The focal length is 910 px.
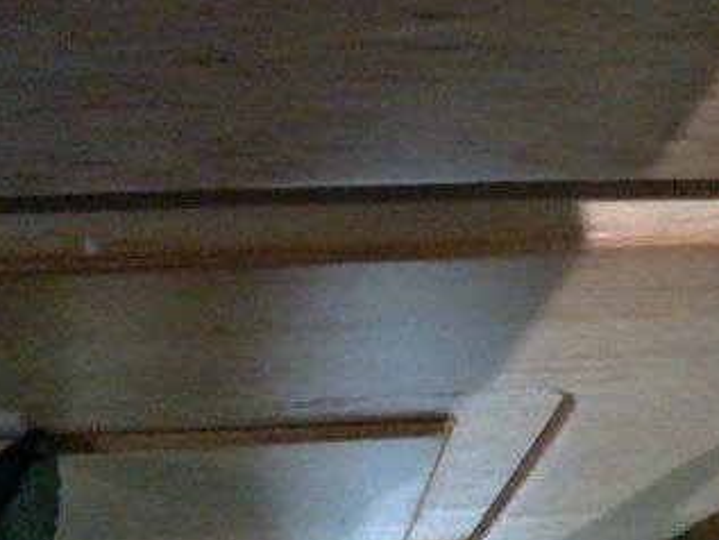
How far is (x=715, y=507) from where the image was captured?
139 millimetres

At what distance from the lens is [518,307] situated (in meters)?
0.075

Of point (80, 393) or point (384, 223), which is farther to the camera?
point (80, 393)

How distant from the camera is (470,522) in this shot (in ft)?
0.448

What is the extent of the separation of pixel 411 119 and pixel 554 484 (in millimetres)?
78

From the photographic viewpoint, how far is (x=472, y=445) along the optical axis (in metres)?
0.108

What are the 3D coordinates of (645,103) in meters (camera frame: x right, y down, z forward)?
(0.019, -0.011, 0.061)

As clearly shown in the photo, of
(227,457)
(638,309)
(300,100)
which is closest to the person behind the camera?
(300,100)

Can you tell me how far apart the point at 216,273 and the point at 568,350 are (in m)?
0.036

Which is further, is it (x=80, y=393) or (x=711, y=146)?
(x=80, y=393)

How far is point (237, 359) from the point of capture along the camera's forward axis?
82 millimetres

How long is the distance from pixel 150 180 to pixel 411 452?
56mm

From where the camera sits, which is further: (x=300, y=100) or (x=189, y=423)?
(x=189, y=423)

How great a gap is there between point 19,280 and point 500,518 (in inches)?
3.58

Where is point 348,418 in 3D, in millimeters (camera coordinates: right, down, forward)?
(-1, 16, 99)

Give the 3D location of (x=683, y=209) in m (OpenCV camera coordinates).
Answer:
(0.025, -0.005, 0.069)

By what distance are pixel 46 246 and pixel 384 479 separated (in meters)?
0.061

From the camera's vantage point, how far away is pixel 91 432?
98 millimetres

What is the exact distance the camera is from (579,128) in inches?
2.44

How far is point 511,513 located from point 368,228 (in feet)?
0.264

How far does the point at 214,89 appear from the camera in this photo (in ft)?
0.185

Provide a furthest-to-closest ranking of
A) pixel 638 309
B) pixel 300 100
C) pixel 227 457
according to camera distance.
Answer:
pixel 227 457 → pixel 638 309 → pixel 300 100

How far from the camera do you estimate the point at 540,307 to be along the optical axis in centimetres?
7.6
